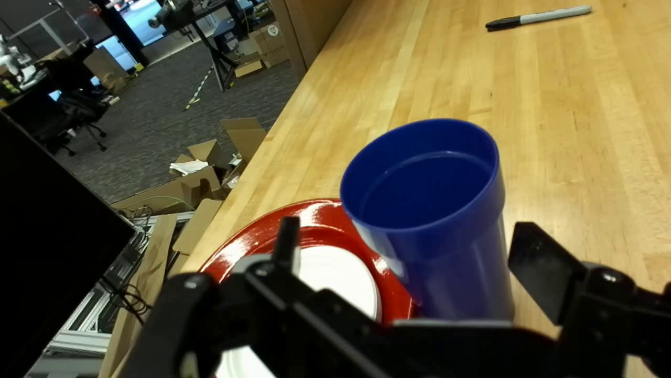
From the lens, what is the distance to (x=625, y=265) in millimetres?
277

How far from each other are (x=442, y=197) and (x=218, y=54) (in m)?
4.766

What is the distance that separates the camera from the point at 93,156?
4.301 metres

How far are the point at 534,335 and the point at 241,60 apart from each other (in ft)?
15.529

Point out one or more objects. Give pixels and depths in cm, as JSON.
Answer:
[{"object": "blue cup", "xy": [461, 273], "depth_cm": 20.8}]

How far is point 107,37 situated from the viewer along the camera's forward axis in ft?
18.779

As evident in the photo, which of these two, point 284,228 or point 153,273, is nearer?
point 284,228

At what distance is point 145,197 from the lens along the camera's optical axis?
258.0cm

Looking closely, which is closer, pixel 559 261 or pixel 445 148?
pixel 559 261

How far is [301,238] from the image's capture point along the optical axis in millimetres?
415

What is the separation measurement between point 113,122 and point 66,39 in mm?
1468

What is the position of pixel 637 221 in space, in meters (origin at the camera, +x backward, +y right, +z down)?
(-0.296, 0.232, 0.025)

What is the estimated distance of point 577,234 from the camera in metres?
0.309

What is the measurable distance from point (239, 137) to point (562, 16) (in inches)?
88.86

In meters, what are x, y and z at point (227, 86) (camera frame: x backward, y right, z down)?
(-4.063, -1.149, -1.078)

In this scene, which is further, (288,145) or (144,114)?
(144,114)

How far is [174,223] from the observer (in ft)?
7.967

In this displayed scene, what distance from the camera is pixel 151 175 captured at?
3.205m
